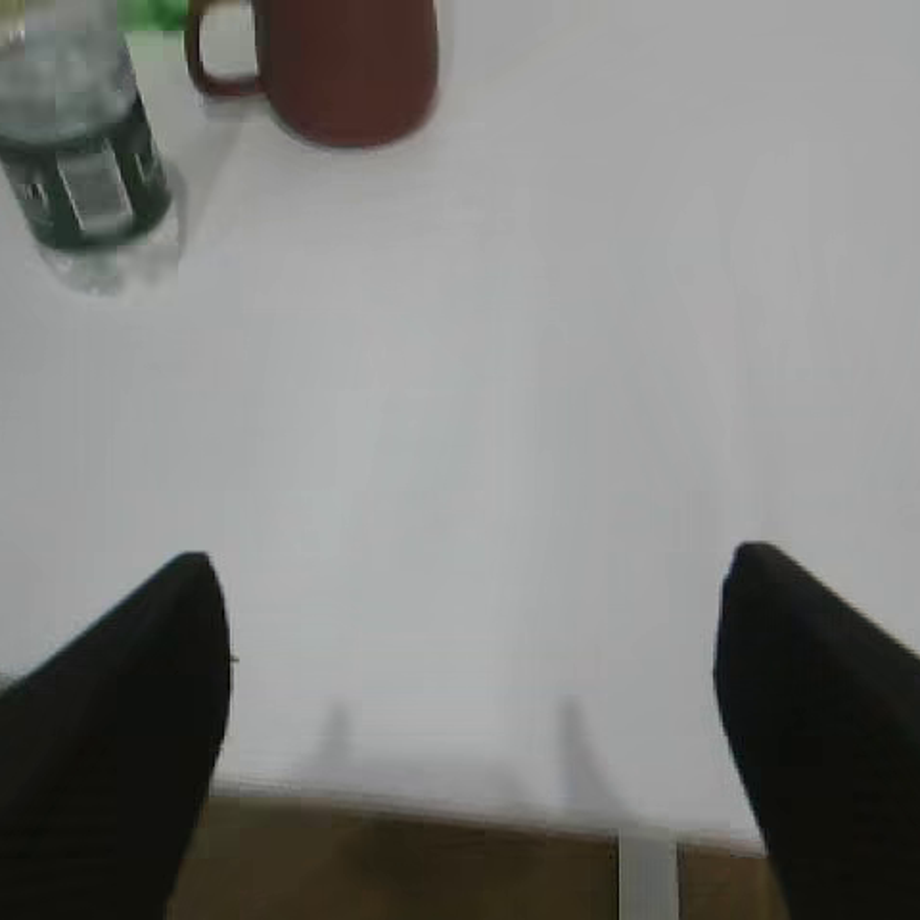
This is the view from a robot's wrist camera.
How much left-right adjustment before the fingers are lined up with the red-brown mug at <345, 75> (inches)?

left by 1.9 in

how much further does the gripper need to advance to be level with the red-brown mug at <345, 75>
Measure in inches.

11.9 in

